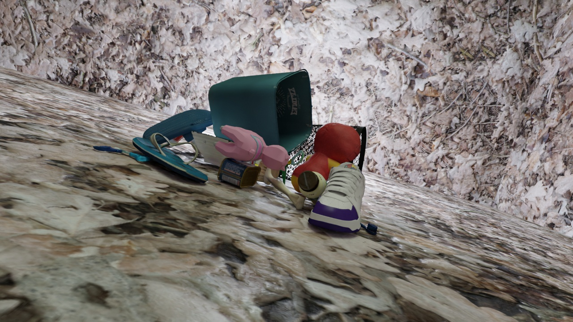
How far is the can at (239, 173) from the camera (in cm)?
91.5
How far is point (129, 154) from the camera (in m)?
0.863
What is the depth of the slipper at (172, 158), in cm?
88.6
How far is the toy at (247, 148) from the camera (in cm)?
91.1
